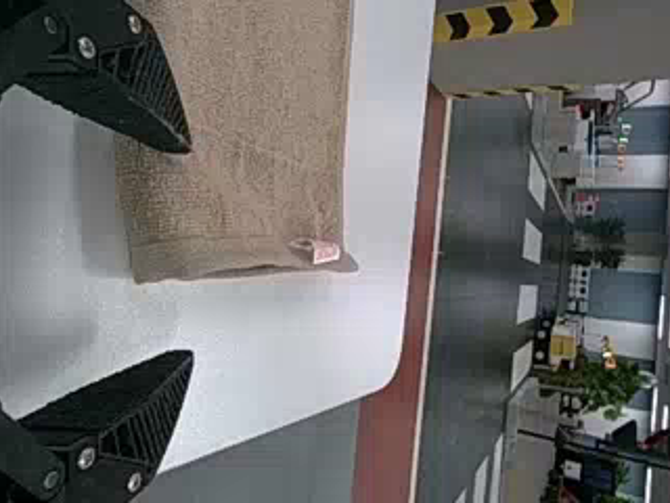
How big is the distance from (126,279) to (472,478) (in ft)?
16.068

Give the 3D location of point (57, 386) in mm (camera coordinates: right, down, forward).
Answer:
(-112, 55, 191)

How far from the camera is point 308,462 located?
6.018ft

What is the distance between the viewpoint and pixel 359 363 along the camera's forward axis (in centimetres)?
38.8

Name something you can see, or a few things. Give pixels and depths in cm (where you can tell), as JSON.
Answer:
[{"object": "towel", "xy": [250, 126]}, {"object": "small tag", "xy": [321, 252], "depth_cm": 30.6}]

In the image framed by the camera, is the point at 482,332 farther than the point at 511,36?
Yes

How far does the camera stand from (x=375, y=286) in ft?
1.336

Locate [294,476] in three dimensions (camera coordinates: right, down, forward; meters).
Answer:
(-0.153, 0.857, 1.739)

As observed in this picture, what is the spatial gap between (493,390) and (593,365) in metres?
4.122

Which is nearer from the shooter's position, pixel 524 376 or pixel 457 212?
pixel 457 212

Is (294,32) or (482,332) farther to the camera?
(482,332)

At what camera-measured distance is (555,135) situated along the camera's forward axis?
6421 millimetres

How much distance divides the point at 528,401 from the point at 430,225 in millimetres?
5465

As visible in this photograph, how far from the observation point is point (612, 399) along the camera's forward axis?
24.257ft

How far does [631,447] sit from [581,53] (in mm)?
5042

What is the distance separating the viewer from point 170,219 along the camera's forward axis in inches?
8.51

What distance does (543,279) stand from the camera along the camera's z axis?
26.602 feet

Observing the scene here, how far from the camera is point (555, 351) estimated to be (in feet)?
24.863
